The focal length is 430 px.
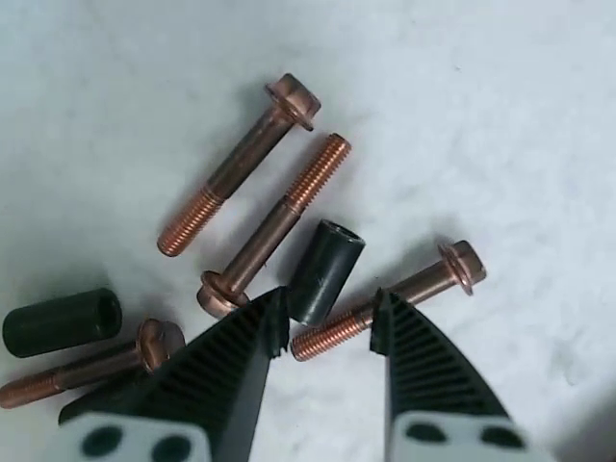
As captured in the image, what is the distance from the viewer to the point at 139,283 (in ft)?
0.510

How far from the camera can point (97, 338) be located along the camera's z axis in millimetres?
149

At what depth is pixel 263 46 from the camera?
13.9cm

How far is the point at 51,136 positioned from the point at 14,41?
0.030 meters

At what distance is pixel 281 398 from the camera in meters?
0.169

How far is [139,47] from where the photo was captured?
0.451 feet

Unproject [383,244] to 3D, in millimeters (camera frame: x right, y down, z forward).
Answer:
(24, 5, 156)

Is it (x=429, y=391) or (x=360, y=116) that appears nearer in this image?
(x=429, y=391)

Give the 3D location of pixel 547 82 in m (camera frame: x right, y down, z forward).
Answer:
(0.078, -0.050, 0.146)

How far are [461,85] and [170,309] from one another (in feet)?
0.419

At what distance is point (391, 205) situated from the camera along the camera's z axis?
6.01 inches

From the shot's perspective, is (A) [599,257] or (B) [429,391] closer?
(B) [429,391]

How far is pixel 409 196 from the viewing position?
0.152 m

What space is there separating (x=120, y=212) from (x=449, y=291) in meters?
0.120

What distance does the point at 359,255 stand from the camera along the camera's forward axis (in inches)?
5.94

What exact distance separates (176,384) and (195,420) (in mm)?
11

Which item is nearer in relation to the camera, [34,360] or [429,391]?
[429,391]

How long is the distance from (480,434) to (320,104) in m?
0.102

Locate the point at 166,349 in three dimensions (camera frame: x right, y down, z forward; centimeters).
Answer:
(-5.1, 4.1, 15.0)

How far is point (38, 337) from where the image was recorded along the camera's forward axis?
144 mm

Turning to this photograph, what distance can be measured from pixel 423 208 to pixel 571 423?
11.1 centimetres
